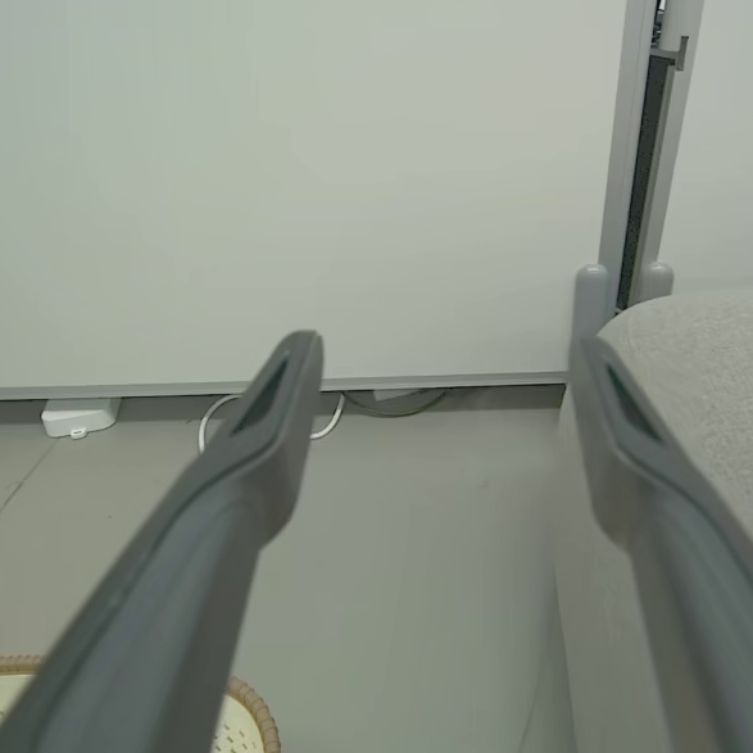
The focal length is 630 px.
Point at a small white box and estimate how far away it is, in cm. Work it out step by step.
Pixel: (76, 417)
Endpoints: (43, 420), (116, 416)
Size in pixels = sqrt((116 - 43)^2 + (420 - 416)^2) = 73 px
Real size ≈ 9.7 cm
Distance = focal length * real size / size in pixels = 630 * 9.7 / 73 = 83.7 cm
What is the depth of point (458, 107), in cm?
67.0
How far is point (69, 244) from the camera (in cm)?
74.3
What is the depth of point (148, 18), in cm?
61.8
